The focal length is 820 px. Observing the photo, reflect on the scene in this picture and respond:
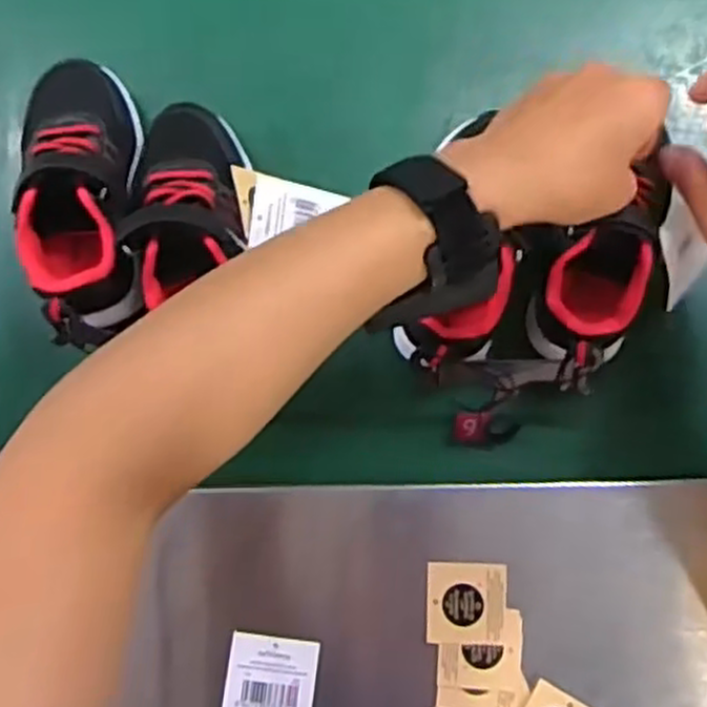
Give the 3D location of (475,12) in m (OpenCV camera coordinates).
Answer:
(0.079, -0.222, 0.540)

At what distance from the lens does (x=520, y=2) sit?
21.16 inches

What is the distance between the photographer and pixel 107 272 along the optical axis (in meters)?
0.463

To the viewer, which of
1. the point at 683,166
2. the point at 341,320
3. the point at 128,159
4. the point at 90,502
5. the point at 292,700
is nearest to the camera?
the point at 90,502

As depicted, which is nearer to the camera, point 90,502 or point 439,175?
point 90,502

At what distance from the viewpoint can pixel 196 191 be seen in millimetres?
455

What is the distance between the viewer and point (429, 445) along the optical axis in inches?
19.07

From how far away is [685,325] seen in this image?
0.489 metres

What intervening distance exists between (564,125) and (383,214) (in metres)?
0.090

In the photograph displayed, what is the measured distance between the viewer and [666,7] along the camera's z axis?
1.736 ft

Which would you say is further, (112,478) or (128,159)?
(128,159)

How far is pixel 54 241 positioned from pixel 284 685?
28.8cm

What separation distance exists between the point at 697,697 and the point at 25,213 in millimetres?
590

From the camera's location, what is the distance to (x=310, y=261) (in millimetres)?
315

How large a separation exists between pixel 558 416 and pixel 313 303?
241 mm

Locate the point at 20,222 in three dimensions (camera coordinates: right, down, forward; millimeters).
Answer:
(-183, -72, 458)

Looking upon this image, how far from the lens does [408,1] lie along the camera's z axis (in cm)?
54.1

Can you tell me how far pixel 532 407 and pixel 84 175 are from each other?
28.6 centimetres

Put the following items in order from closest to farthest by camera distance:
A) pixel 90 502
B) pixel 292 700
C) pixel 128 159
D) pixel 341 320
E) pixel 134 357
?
1. pixel 90 502
2. pixel 134 357
3. pixel 341 320
4. pixel 292 700
5. pixel 128 159

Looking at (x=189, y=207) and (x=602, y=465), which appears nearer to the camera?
(x=189, y=207)

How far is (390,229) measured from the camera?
12.67 inches

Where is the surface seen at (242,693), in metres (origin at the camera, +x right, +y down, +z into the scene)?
(-0.062, 0.190, 0.450)

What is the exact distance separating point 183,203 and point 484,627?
11.33 inches
